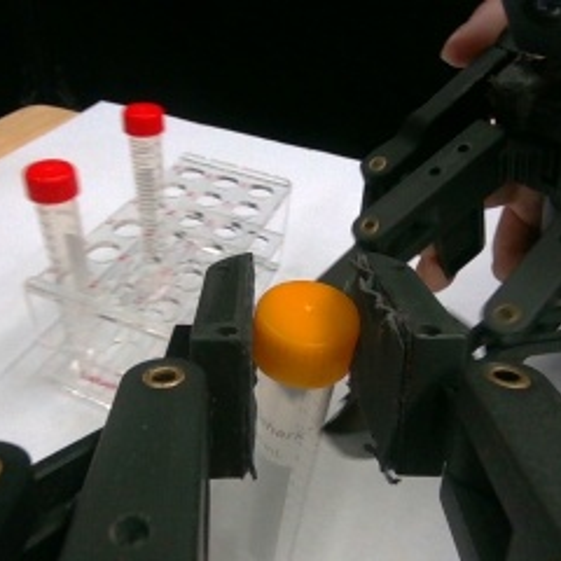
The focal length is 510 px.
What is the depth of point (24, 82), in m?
1.363
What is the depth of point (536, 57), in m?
0.141
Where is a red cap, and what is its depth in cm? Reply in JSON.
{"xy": [52, 178], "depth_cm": 20.2}
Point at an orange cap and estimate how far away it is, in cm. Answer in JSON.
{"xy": [307, 321], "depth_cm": 8.9}
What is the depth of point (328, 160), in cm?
51.4
